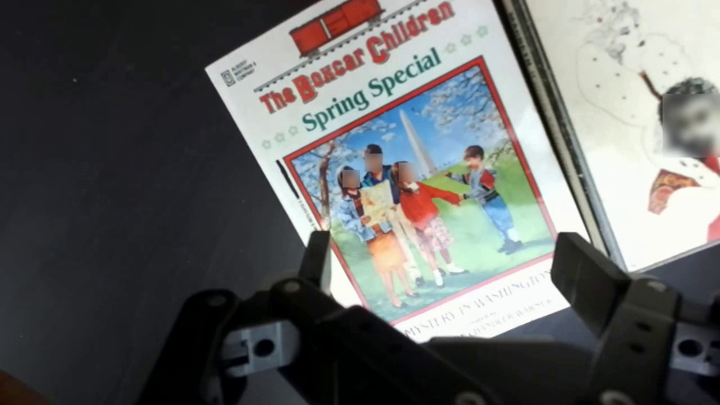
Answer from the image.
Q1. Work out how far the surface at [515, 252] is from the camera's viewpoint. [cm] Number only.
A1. 22.7

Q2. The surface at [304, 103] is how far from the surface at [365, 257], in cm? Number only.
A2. 8.9

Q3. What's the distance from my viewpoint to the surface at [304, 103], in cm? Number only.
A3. 21.1

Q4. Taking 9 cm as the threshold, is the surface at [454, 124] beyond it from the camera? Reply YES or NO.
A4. YES

